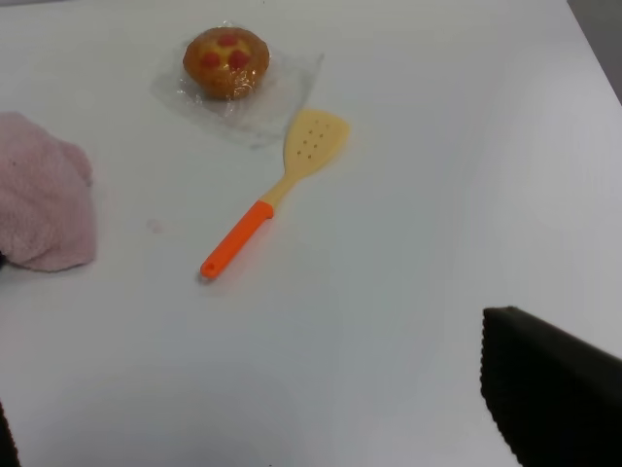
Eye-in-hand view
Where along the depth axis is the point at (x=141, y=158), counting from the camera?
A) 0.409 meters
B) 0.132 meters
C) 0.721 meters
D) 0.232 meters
A) 0.409 meters
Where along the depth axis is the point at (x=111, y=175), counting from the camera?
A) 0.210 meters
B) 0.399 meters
B) 0.399 meters
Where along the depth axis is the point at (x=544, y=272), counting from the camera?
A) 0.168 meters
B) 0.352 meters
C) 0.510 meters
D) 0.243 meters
B) 0.352 meters
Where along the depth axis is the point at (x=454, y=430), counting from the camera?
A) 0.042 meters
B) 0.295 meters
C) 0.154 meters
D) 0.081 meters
B) 0.295 meters
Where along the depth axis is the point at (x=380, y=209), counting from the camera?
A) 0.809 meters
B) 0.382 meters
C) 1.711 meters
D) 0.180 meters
B) 0.382 meters
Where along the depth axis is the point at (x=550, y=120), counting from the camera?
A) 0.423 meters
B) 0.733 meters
A) 0.423 meters
